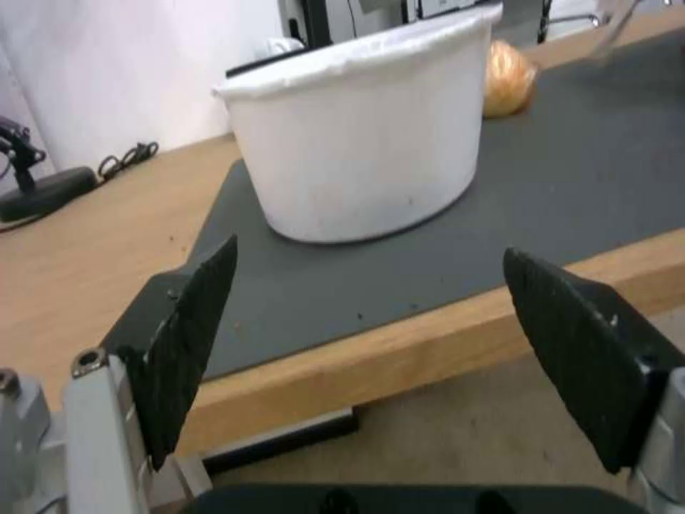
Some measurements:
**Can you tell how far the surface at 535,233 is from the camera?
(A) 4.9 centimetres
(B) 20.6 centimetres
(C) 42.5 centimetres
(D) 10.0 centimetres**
(B) 20.6 centimetres

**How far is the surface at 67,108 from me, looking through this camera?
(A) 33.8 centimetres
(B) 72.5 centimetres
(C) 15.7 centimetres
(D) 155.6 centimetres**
(B) 72.5 centimetres

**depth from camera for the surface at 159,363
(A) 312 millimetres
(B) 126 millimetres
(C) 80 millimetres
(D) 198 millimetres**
(C) 80 millimetres

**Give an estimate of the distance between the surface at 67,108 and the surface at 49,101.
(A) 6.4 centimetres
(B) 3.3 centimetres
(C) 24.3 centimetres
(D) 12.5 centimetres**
(B) 3.3 centimetres

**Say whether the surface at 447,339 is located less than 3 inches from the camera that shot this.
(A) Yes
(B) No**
(B) No

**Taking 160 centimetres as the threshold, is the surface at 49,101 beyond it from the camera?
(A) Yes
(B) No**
(B) No

